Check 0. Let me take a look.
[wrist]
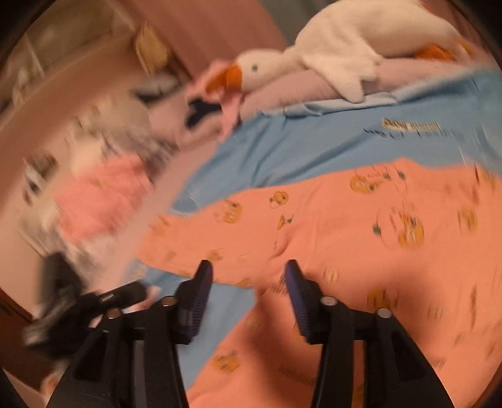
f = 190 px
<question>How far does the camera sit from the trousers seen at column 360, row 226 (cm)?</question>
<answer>From the viewpoint of this photo, the trousers seen at column 360, row 226 are 15cm away.</answer>
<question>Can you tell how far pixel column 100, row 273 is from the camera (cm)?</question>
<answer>The image puts pixel column 100, row 273 at a depth of 43cm.</answer>
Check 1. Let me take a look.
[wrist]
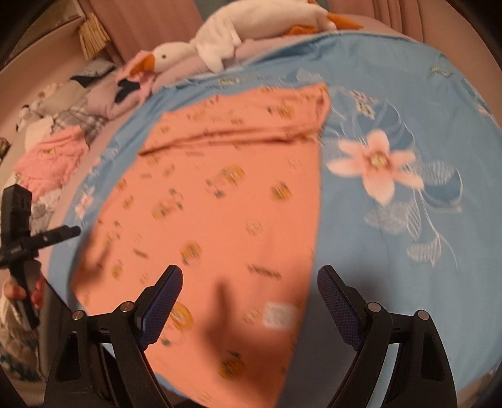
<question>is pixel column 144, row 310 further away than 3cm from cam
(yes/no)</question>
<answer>yes</answer>
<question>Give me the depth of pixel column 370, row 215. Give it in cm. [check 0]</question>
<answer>The estimated depth of pixel column 370, row 215 from the camera is 16cm.</answer>
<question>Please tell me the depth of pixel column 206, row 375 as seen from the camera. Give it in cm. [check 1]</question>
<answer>The range from the camera to pixel column 206, row 375 is 12cm.</answer>
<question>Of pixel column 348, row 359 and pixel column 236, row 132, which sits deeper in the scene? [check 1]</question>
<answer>Of pixel column 348, row 359 and pixel column 236, row 132, the one with the larger depth is pixel column 236, row 132.</answer>
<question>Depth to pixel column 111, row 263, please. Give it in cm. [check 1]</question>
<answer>The estimated depth of pixel column 111, row 263 from the camera is 21cm.</answer>
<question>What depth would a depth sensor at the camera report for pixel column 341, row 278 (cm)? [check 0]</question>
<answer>From where the picture was taken, pixel column 341, row 278 is about 13cm away.</answer>
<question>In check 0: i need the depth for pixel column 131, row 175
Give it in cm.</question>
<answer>Pixel column 131, row 175 sits 61cm from the camera.</answer>
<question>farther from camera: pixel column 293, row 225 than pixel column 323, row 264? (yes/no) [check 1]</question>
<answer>yes</answer>
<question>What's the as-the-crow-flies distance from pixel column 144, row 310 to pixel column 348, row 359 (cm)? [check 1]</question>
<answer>The distance of pixel column 144, row 310 from pixel column 348, row 359 is about 14cm.</answer>
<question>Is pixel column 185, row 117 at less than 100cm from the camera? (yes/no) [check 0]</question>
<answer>yes</answer>
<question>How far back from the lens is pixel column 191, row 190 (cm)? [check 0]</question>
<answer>Pixel column 191, row 190 is at a depth of 38cm.</answer>
